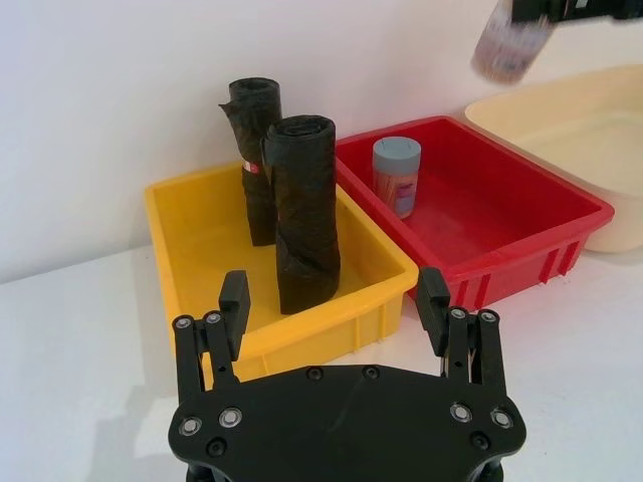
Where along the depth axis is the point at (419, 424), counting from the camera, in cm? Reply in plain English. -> It's 10.3 cm away.
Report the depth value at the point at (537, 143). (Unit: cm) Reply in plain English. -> The camera is 57.3 cm from the point at (537, 143).
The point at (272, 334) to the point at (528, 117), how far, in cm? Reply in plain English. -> I'd say 50.4 cm.
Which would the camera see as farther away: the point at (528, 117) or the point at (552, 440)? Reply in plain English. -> The point at (528, 117) is more distant.
